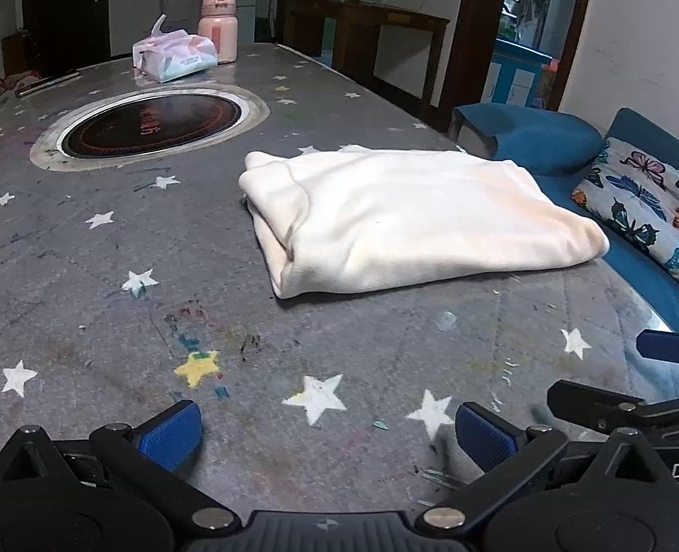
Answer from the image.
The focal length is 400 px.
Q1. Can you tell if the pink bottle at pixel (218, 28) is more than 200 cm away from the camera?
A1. No.

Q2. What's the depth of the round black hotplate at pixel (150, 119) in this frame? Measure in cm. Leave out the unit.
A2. 45.4

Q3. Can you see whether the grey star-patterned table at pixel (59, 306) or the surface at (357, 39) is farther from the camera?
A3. surface at (357, 39)

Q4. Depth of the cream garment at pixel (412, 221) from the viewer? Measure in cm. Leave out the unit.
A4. 25.8

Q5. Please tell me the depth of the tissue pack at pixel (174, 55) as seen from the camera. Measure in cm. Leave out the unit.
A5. 57.0

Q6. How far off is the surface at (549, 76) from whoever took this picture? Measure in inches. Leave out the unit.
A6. 112.9

